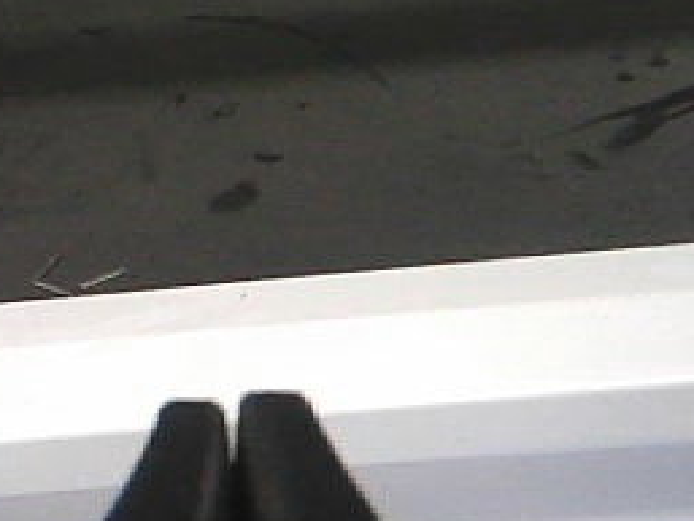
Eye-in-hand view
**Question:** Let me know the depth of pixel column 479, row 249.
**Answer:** 0.464 m

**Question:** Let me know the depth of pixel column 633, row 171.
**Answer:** 0.507 m

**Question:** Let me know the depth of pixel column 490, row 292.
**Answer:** 0.399 m

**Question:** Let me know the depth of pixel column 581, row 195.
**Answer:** 0.493 m

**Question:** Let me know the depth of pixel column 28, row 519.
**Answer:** 0.380 m

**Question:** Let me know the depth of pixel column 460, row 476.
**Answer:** 0.388 m

